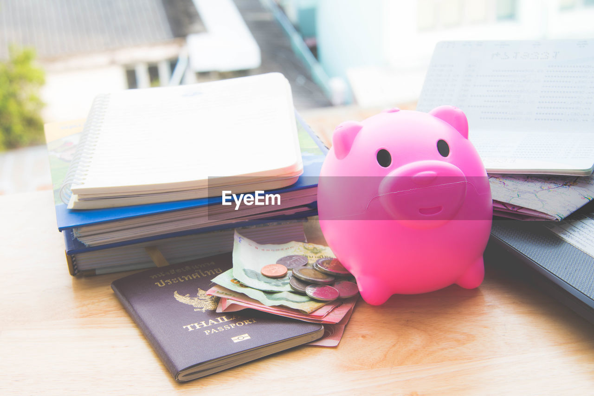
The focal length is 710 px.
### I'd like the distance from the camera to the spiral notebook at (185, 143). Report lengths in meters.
approx. 0.545 m

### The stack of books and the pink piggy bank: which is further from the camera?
the stack of books

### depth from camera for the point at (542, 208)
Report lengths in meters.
approx. 0.484 m

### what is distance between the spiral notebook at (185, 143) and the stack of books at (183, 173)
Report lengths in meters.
approx. 0.046 m

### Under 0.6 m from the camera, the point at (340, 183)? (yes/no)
yes

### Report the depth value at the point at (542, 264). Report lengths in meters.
approx. 0.452 m

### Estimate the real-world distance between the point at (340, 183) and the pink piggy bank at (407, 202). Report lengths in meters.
approx. 0.049 m

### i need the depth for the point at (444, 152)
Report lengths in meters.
approx. 0.435 m

